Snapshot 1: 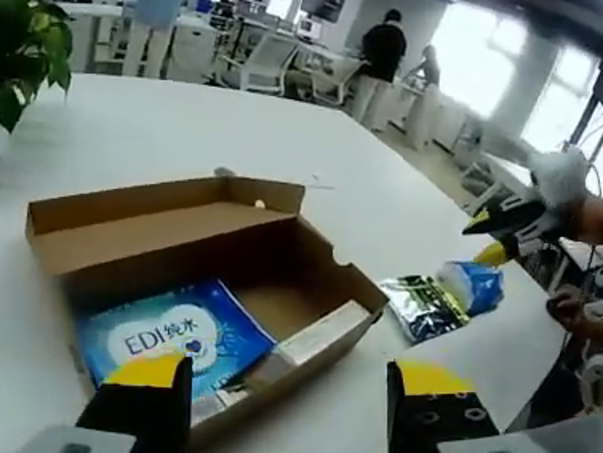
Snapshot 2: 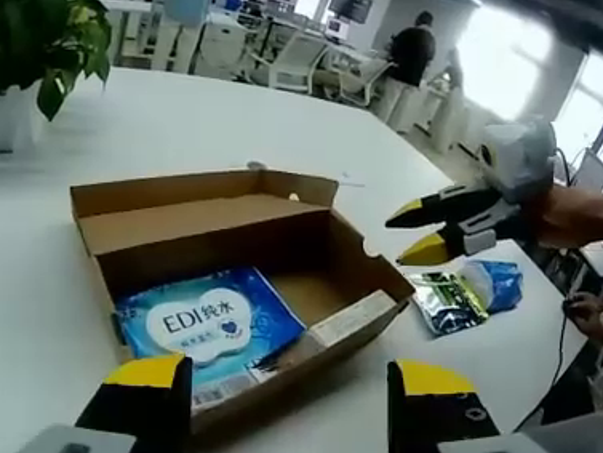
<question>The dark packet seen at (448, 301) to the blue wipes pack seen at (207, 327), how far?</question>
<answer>38.4 cm.</answer>
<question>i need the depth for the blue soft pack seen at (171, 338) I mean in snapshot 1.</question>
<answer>28.2 cm.</answer>
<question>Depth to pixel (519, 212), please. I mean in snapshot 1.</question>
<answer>40.0 cm.</answer>
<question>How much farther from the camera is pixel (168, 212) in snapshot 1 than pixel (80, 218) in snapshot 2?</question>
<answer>9.3 cm.</answer>
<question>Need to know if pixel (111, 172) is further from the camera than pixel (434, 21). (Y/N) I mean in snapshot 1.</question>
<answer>N.</answer>
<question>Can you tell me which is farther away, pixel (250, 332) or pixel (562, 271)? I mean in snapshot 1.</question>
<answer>Pixel (562, 271).</answer>
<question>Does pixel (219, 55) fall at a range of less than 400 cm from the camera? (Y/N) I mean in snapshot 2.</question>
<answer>Y.</answer>
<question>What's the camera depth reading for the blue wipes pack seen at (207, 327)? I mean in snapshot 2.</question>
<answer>30.2 cm.</answer>
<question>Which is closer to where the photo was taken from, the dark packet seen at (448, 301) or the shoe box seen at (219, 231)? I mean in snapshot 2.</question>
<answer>The shoe box.</answer>
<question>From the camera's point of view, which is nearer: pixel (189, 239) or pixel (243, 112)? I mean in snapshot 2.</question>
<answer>Pixel (189, 239).</answer>
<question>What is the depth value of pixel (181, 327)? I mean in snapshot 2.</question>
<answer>28.9 cm.</answer>
